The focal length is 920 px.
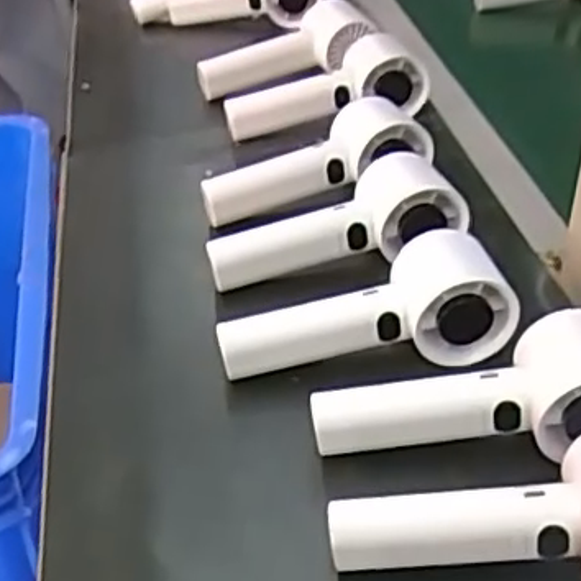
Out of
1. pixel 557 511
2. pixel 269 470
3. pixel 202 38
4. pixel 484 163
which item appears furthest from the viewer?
pixel 202 38

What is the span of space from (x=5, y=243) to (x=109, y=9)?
0.300m

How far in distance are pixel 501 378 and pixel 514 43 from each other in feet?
2.382

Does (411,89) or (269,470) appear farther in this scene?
(411,89)

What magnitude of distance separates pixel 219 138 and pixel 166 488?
1.293 feet

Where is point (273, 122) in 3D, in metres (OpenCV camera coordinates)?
(-0.015, -0.137, 0.756)

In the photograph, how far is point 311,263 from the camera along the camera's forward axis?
586 millimetres

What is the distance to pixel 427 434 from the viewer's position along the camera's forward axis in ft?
1.466

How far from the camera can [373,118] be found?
658 millimetres

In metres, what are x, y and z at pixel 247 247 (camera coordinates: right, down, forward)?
(-0.028, -0.027, 0.574)

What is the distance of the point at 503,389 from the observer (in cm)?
43.8

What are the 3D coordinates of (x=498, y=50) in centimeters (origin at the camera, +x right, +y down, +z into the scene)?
(24.2, -28.0, 110.0)

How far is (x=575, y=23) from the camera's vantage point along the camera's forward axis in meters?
1.018

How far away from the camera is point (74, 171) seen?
0.776 m

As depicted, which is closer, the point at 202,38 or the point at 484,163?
the point at 484,163

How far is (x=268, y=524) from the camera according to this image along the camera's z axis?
1.399ft

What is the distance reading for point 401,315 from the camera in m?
0.501

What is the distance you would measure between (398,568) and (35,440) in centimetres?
26.3

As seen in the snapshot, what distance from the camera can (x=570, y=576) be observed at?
38.5 cm

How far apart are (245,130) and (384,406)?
374 millimetres

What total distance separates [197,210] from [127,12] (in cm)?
43.1

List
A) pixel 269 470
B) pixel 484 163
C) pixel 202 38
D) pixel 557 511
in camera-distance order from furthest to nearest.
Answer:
pixel 202 38 > pixel 484 163 > pixel 269 470 > pixel 557 511
